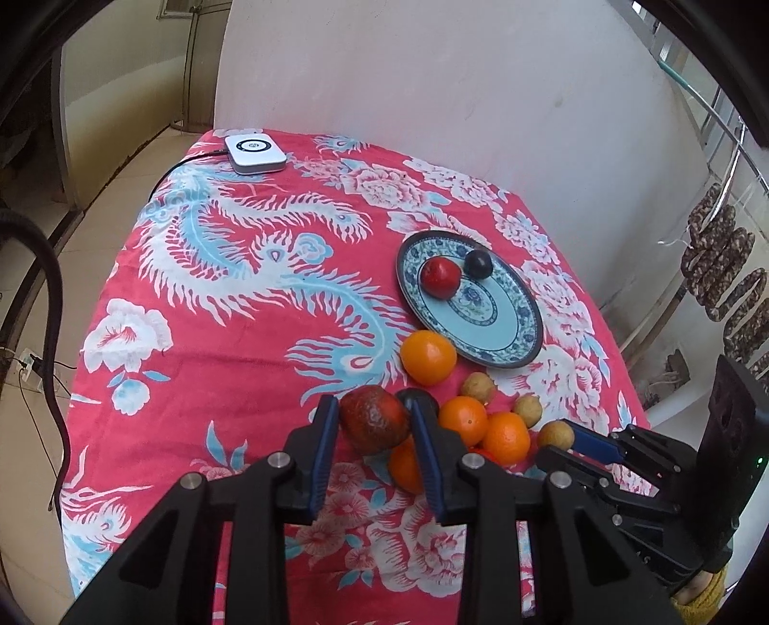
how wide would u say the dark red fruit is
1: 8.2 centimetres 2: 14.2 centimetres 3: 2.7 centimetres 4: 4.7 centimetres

3

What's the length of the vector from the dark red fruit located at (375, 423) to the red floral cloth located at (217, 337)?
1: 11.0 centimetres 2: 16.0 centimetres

1

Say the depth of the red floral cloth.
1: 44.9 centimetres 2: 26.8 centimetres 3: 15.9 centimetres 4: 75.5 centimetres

3

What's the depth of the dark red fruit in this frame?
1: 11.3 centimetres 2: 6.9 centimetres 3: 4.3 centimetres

1

